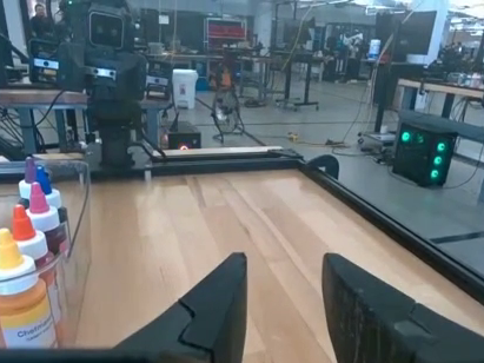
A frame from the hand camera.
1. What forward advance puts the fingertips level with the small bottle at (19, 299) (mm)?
about 110 mm
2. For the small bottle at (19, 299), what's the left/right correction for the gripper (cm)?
left 16.0 cm
